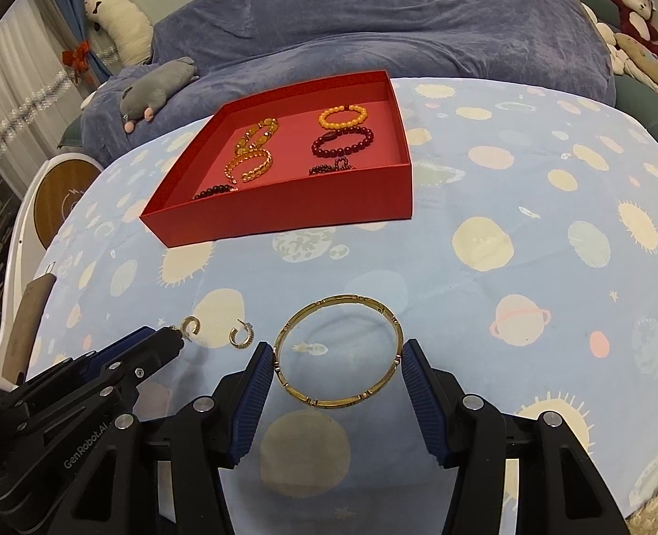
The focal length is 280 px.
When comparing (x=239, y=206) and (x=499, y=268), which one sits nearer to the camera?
(x=499, y=268)

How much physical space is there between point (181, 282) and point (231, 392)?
178mm

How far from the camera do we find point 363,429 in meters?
0.135

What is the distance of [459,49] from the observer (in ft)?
2.118

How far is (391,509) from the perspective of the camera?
104 millimetres

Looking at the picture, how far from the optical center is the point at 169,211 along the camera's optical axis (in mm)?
217

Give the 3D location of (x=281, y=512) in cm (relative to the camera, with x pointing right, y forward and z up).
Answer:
(-2.8, 11.3, -13.4)

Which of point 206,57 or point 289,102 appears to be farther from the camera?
point 206,57

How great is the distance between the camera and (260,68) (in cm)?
84.2

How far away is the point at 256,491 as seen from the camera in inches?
4.83

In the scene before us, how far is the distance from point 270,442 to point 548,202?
279mm

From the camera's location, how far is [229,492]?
12.4 centimetres

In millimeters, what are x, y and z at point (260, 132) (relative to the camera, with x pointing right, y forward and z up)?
(-97, 366, 192)

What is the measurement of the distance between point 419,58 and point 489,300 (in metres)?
0.849

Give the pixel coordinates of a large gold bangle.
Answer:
(338, 354)

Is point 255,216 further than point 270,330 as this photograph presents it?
Yes

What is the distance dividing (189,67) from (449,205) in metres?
1.447

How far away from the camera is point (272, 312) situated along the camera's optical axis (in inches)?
7.55
